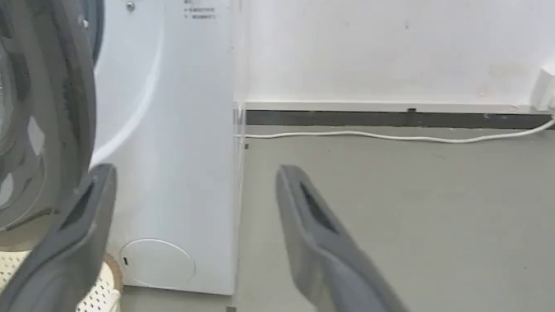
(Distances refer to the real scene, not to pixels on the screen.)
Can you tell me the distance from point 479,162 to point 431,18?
1.080 ft

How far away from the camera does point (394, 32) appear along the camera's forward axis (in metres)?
0.941

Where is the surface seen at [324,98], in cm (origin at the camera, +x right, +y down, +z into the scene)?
(10.9, -13.9, 102.6)

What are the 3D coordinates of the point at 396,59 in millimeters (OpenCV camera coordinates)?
(259, -216, 976)

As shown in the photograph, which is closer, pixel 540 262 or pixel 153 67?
pixel 153 67

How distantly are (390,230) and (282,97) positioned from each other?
40.7 centimetres

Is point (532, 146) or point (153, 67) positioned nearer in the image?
point (153, 67)

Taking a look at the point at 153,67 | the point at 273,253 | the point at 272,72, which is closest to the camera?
the point at 153,67

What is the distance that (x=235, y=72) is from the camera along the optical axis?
1.359 ft

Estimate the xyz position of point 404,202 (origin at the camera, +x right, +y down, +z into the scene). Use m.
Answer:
(0.243, 0.091, 0.864)

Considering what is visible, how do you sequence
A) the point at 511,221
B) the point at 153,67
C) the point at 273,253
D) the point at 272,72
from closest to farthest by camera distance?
the point at 153,67 → the point at 273,253 → the point at 511,221 → the point at 272,72

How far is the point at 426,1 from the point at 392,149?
32.5cm

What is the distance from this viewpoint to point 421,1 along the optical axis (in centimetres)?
90.7

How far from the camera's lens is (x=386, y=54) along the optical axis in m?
0.968

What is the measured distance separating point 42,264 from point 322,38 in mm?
924

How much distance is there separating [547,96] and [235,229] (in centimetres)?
83.9

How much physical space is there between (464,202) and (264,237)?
403 mm

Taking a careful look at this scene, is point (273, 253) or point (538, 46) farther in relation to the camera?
point (538, 46)

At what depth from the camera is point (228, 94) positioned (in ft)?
1.357

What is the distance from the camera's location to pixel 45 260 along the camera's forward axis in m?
0.071

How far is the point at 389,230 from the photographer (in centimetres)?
80.0

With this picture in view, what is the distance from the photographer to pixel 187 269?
57.7 centimetres

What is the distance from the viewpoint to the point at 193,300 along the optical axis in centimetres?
63.6
